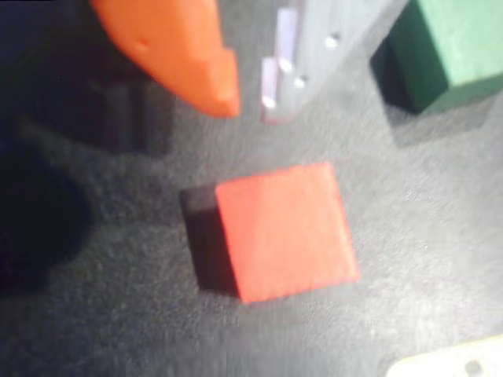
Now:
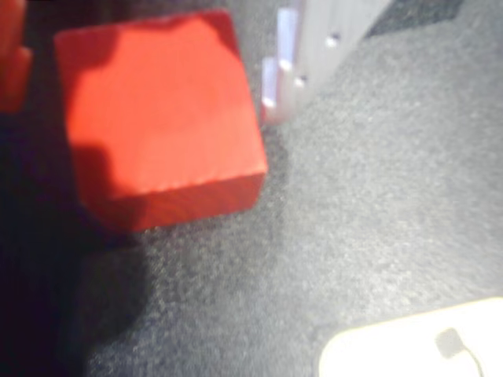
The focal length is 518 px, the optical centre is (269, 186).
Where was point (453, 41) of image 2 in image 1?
out of view
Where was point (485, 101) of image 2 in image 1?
out of view
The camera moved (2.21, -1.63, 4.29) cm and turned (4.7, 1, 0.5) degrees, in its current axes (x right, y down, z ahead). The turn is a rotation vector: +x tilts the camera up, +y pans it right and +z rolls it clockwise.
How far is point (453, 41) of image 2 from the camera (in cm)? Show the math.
Same point in image 1: out of view, so can't triangulate
Estimated depth ≈ 11.3 cm
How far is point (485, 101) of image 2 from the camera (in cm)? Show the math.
Same point in image 1: out of view, so can't triangulate
Estimated depth ≈ 10.9 cm
